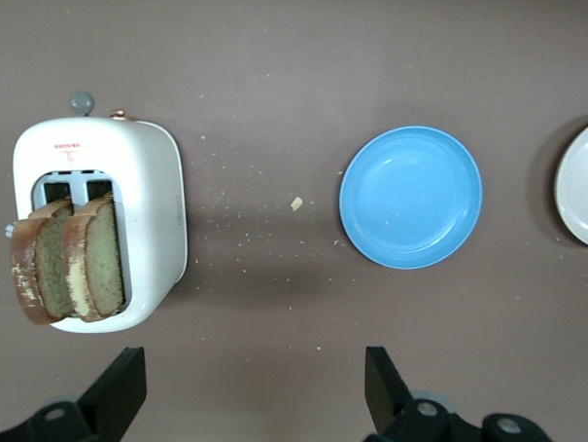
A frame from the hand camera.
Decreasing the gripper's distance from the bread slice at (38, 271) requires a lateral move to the left.
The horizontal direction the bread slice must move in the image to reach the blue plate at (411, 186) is right.
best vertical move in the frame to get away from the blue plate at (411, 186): down
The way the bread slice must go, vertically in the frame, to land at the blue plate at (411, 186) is up.
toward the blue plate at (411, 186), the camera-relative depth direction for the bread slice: farther
